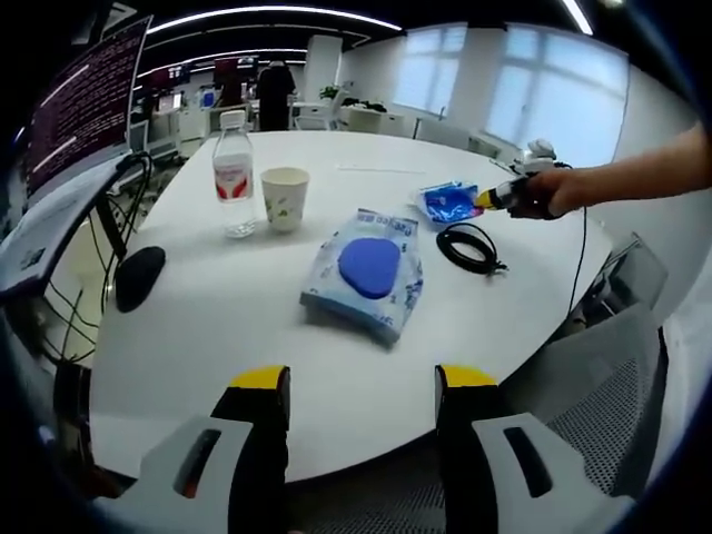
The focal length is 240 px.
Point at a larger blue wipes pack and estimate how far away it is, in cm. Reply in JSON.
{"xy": [367, 270], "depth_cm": 27.5}
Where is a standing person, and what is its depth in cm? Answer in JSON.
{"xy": [272, 98], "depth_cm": 200.2}
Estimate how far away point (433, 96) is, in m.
2.917
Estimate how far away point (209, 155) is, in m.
0.597
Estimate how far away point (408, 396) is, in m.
0.179
